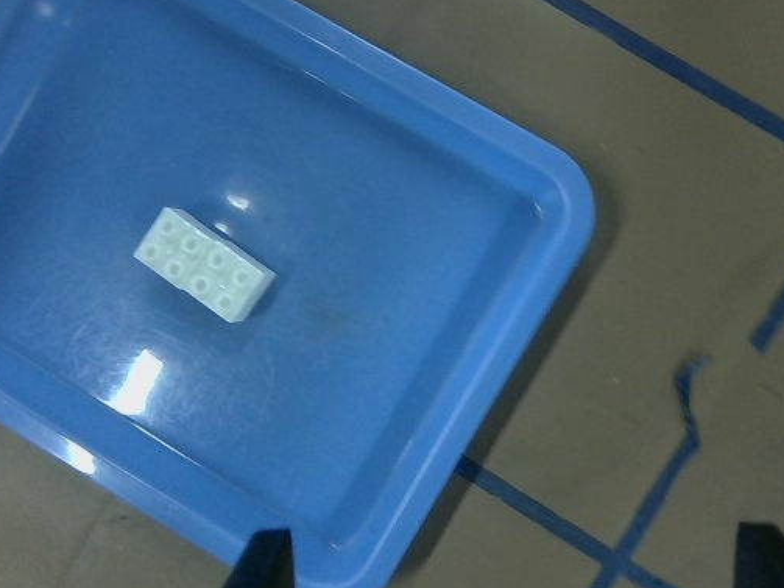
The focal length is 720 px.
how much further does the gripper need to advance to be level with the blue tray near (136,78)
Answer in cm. About 25.8 cm along the axis.
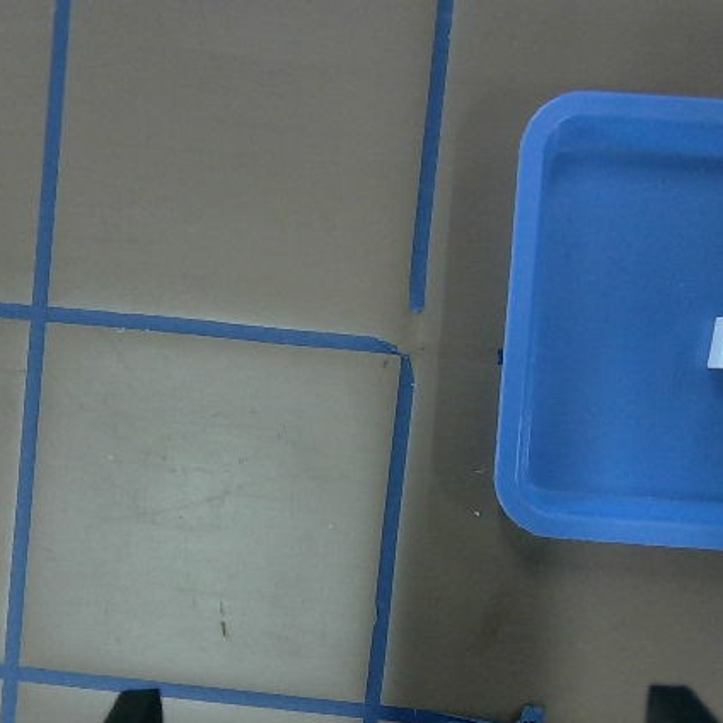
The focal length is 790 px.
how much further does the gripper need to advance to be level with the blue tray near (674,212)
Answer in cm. About 34.8 cm along the axis.
